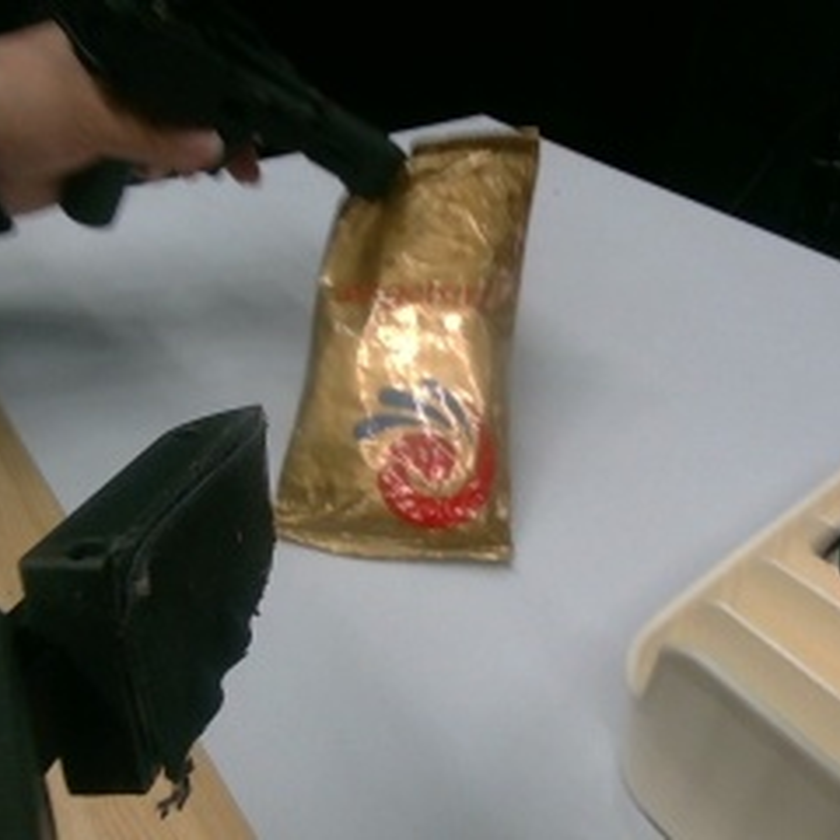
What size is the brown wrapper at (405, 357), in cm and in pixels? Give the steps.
Real span ≈ 17.9 cm
Opposite edges: (392, 558), (419, 146)
Apparent span = sqrt((419 - 392)^2 + (558 - 146)^2) = 413 px
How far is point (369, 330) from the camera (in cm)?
31.3
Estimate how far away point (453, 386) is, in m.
0.304
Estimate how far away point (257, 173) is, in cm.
33.0
